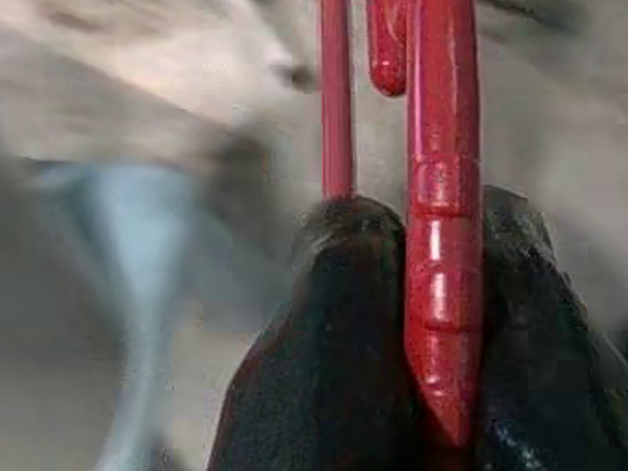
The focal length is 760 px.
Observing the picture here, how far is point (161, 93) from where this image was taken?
3.250 feet

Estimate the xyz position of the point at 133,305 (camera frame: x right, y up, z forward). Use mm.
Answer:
(-137, -53, 580)

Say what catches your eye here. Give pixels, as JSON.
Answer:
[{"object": "red hanger", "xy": [446, 17]}]

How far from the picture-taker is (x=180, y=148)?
37.60 inches

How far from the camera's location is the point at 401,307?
0.07 metres

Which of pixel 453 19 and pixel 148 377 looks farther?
pixel 148 377

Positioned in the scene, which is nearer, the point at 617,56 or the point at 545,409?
the point at 545,409

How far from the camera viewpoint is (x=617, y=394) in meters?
0.06

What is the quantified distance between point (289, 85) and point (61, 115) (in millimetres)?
303

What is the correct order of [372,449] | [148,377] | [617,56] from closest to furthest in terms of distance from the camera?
[372,449]
[148,377]
[617,56]

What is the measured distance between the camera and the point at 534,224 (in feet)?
0.26

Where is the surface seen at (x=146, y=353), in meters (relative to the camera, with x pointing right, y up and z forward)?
(-0.124, -0.087, 0.569)

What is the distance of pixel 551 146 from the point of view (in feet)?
2.94

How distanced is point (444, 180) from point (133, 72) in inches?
39.40

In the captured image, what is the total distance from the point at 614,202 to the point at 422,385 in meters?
0.88

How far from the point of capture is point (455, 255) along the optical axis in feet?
0.21

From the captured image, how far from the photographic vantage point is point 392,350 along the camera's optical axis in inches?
2.54
